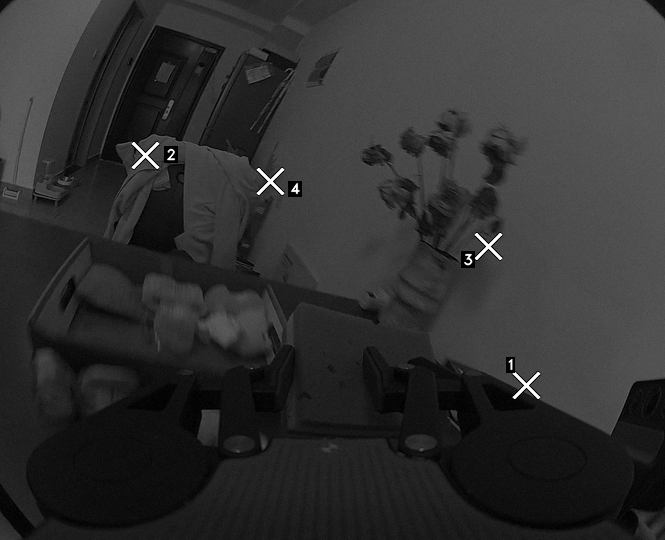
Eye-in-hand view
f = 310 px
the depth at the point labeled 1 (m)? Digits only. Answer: 0.538
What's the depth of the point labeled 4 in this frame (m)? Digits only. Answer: 2.164
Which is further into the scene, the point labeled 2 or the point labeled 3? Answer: point labeled 2
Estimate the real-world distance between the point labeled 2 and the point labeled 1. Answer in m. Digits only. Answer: 1.302
